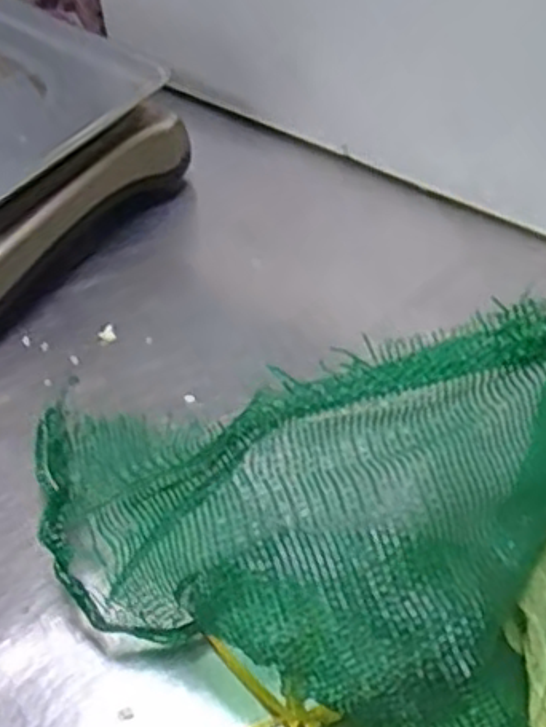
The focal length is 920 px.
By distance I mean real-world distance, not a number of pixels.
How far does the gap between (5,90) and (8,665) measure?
1.636 feet

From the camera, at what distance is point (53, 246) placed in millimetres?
781

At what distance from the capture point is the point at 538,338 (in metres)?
0.555

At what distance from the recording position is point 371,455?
0.550 meters

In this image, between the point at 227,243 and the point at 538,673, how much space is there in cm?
48.2

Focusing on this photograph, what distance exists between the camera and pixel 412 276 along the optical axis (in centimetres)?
81.6

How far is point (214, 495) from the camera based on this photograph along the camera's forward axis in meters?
0.546

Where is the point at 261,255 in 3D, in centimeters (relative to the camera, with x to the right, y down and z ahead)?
(-1.2, -9.2, 83.8)

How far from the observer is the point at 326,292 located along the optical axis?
0.810 meters

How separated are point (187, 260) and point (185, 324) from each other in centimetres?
7.6

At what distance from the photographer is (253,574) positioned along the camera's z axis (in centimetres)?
50.0

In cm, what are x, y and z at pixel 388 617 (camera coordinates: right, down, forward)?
(6.3, 13.9, 48.6)

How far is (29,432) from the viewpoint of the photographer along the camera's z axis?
27.10 inches

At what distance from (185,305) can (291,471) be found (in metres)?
0.303

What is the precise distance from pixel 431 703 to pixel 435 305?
1.327 feet

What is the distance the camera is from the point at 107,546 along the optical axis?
0.578 meters

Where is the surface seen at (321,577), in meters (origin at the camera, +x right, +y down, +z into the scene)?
(0.027, 0.119, 0.496)

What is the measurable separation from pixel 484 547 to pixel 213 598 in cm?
15.6
